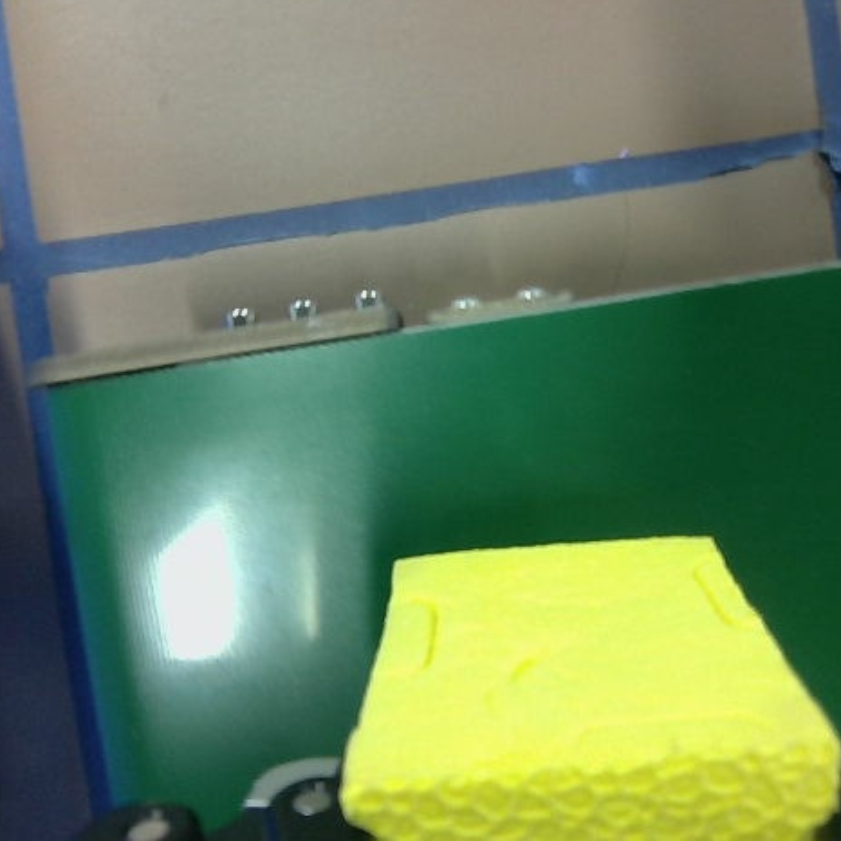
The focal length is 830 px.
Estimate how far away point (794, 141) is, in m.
0.249
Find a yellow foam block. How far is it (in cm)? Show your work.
Pixel: (583, 692)
Edges: (369, 689), (804, 689)
Size in the image = 804 − 369 = 435 px
Physical size ≈ 6.1 cm
Distance from the camera = focal length × physical size / size in the image = 830 × 6.1 / 435 = 11.6 cm
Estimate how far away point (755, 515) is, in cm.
18.0
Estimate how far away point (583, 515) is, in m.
0.180
